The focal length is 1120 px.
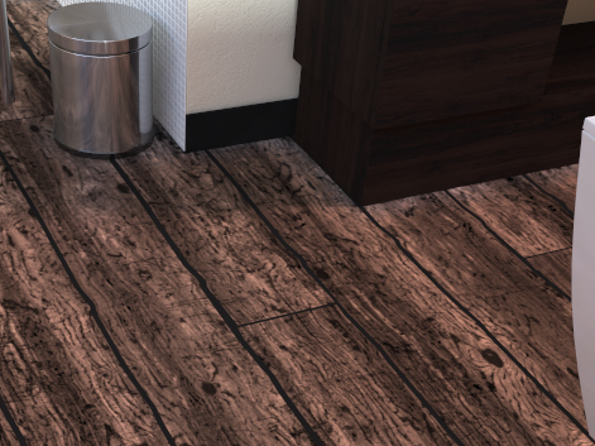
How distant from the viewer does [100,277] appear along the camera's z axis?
209 centimetres

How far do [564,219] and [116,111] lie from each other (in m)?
0.98

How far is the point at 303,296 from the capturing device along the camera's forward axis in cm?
209

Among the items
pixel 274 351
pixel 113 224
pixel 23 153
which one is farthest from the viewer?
pixel 23 153

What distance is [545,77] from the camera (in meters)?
2.35

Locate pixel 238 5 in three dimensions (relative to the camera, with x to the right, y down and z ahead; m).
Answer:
(-0.12, -0.45, 2.37)

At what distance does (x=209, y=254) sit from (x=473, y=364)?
56 centimetres

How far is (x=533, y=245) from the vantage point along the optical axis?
2.30m

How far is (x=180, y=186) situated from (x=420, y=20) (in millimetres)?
628

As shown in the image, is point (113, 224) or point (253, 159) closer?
point (113, 224)

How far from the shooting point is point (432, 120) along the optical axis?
91.2 inches

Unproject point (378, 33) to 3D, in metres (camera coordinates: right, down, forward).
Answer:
(0.15, -0.36, 2.13)

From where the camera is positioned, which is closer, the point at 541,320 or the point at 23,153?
the point at 541,320

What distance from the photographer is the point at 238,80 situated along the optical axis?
2.47m

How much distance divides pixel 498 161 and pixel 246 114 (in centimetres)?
57

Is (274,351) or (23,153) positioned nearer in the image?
(274,351)

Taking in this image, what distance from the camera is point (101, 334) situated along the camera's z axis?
76.8 inches

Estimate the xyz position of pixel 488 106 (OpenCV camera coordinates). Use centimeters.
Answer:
(40, -24, 233)

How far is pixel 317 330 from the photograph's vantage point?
201cm

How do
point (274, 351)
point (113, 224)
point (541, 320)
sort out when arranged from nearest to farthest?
point (274, 351) → point (541, 320) → point (113, 224)

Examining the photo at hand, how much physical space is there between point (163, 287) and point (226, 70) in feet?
1.92

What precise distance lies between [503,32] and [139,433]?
3.52 ft

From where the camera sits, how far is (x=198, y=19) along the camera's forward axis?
7.69 feet
